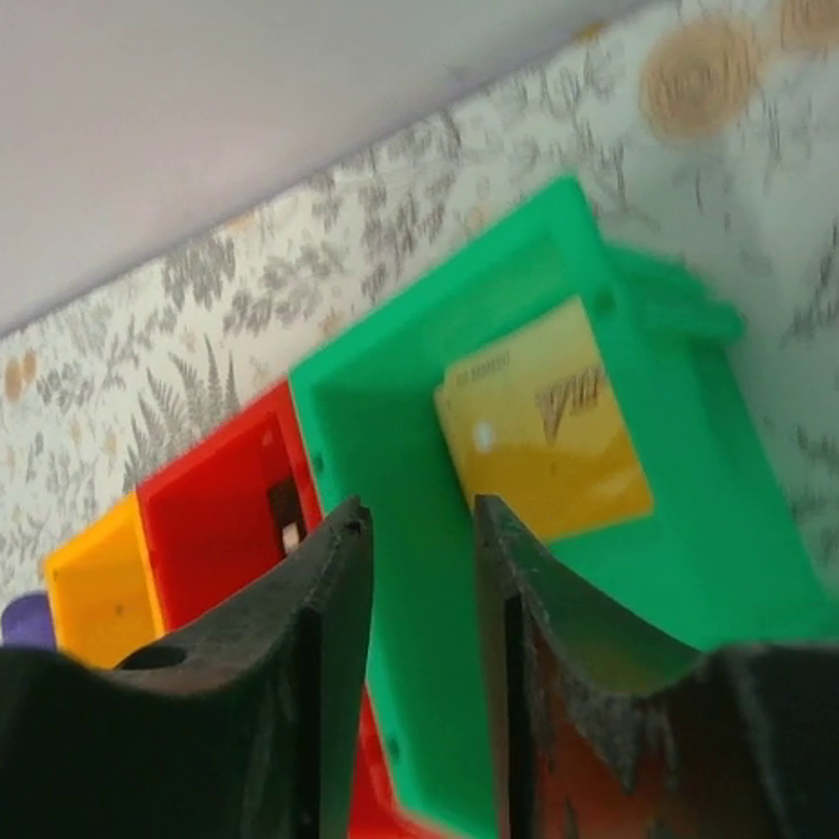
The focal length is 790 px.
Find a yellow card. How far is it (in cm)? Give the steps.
Location: (544, 423)
Edge pixels: (501, 341), (572, 534)
Size in pixels = √((572 − 501)² + (534 − 341)²) = 206 px
Real size ≈ 6.7 cm
Depth = focal length × real size ÷ size in pixels = 790 × 6.7 ÷ 206 = 25.7 cm
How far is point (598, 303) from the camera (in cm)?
18.2
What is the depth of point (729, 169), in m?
0.239
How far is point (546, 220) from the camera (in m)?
0.191
